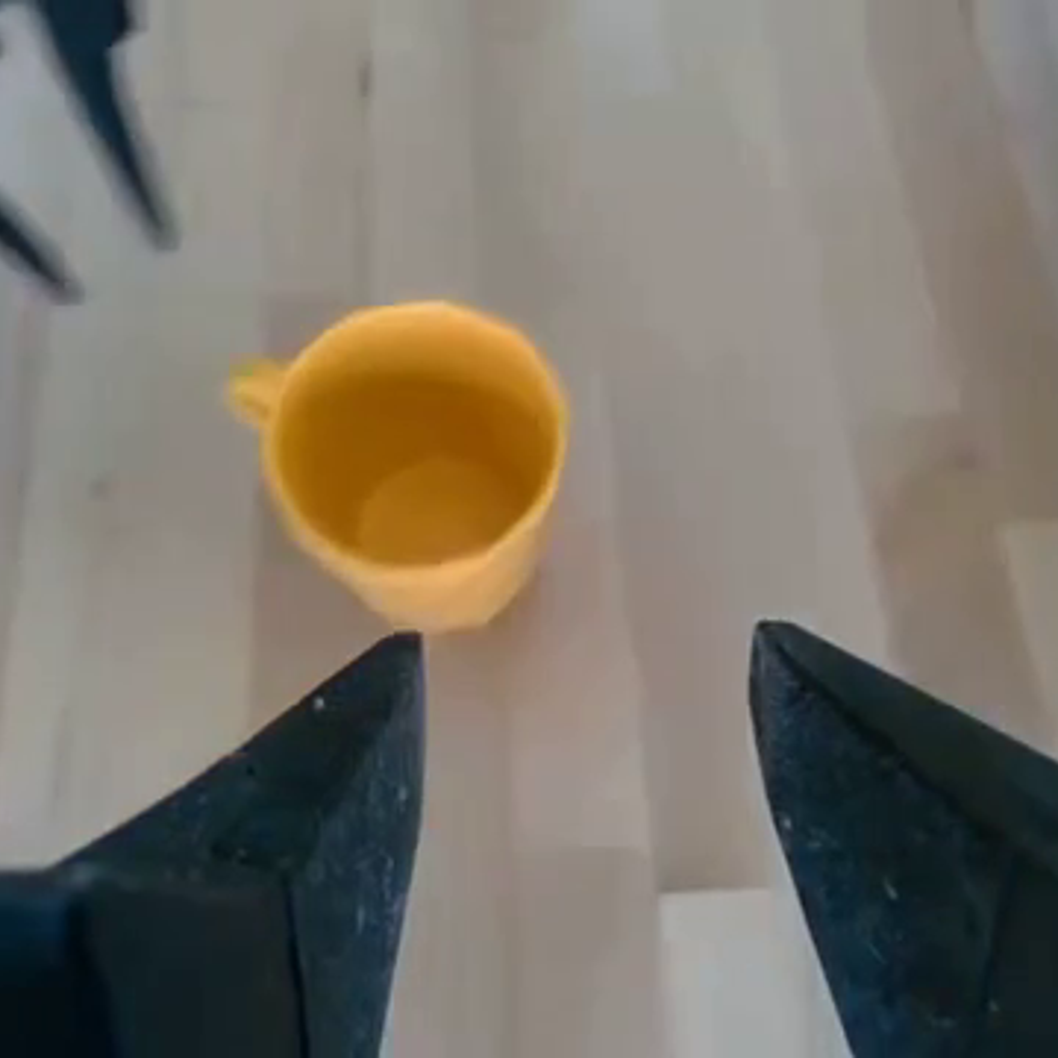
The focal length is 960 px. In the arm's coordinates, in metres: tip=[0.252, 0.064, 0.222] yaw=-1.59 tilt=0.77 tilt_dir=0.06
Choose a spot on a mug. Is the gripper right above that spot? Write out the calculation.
Mug: at (415, 465)
Spot straight below the gripper: (568, 860)
Error right in the image ~ -0.056 m
Error up in the image ~ 0.146 m
Image right, in the arm's axes = (cos(yaw), sin(yaw)) = (cos(-1.59), sin(-1.59)) = (-0.019, -1.000)
Image up, in the arm's axes = (-sin(yaw), cos(yaw)) = (1.000, -0.019)
Move = error right * image right + error up * image up = -0.056 * (-0.019, -1.000) + 0.146 * (1.000, -0.019) = (0.147, 0.053) m
New position = tip + move = (0.252, 0.064) + (0.147, 0.053) = (0.399, 0.117) m
Distance to move = sqrt(0.147**2 + 0.053**2) = 0.156 m
Lined up (within 0.02 m)? 0.156 >= 0.02, so no
